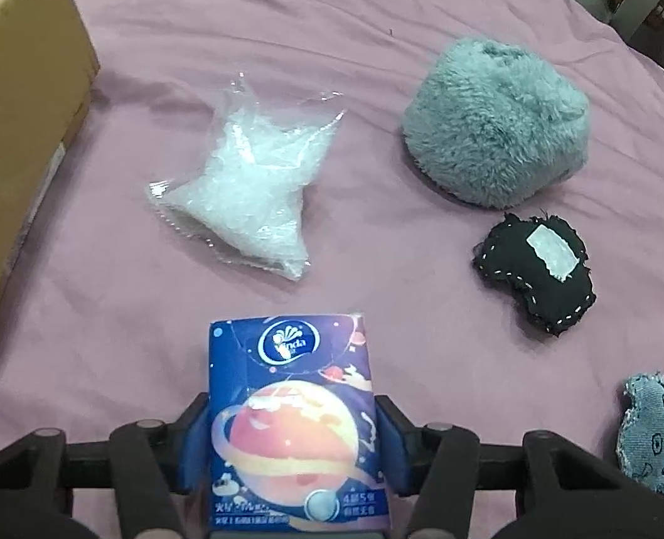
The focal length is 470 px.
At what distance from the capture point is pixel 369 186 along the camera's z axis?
21.5 centimetres

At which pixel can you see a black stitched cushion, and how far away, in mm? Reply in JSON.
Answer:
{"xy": [533, 270], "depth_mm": 186}

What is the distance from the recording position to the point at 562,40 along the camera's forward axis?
342 mm

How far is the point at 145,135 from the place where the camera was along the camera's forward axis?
0.216 metres

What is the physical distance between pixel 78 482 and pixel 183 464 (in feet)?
0.081

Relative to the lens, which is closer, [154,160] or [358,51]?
[154,160]

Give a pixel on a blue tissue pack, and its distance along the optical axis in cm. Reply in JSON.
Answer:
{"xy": [289, 370], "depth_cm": 12.4}

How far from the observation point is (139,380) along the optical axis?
0.157 meters

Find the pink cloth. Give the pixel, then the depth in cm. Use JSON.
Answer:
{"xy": [300, 1], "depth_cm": 29.4}

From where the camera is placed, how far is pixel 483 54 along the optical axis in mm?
196

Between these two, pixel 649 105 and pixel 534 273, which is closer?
pixel 534 273

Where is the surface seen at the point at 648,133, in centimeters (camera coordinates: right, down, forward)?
(25.7, -11.2, 30.2)

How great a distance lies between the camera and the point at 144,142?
0.214 meters

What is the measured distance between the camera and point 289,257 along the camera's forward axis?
0.581ft

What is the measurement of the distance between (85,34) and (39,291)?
0.126 m

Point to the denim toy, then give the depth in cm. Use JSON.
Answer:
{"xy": [655, 433], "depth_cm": 16.5}

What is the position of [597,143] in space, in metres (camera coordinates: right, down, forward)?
(0.183, -0.087, 0.274)

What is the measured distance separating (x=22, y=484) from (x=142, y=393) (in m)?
0.084

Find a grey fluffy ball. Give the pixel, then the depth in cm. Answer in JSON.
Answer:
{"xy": [496, 120], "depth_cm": 18.0}

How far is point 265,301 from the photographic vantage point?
0.592 ft

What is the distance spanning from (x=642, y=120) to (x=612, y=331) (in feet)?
0.727

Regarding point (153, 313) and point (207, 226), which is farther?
point (207, 226)
